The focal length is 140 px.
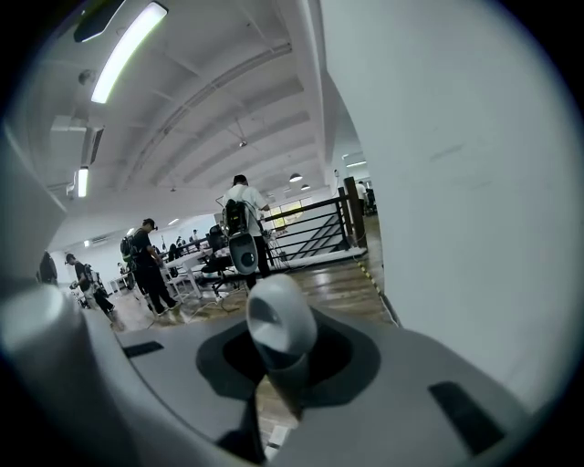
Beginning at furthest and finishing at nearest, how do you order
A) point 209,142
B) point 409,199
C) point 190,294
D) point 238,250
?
1. point 209,142
2. point 190,294
3. point 238,250
4. point 409,199

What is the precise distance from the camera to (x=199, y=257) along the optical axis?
7.296 ft

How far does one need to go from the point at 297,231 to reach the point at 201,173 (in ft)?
14.934

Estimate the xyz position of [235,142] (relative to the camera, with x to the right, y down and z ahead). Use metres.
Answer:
(-1.722, -2.763, 3.527)

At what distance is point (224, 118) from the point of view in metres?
2.425

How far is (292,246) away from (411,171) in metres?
2.276

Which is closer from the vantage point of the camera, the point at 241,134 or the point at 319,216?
the point at 319,216

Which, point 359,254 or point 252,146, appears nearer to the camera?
point 359,254

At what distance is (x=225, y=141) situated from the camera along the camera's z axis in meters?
3.326

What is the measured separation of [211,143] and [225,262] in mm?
3392

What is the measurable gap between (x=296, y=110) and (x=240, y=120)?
1.537 metres

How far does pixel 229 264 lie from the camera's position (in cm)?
229.6

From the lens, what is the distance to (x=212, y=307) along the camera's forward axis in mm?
1707

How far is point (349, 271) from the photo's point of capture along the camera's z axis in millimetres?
1748

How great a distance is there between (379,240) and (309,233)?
138.8 cm

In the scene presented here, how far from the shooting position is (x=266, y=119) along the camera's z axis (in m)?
3.074

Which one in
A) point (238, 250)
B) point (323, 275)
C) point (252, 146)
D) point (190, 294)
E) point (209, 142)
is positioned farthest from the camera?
point (252, 146)

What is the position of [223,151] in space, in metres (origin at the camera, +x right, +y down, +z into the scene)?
(-2.229, -2.632, 3.729)

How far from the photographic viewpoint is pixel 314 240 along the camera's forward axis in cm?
248.7

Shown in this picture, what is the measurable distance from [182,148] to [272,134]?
8.666ft

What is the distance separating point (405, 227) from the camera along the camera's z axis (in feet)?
1.849

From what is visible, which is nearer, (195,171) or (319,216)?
(319,216)

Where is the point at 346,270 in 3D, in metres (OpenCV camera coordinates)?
(0.736, 0.501, 1.805)
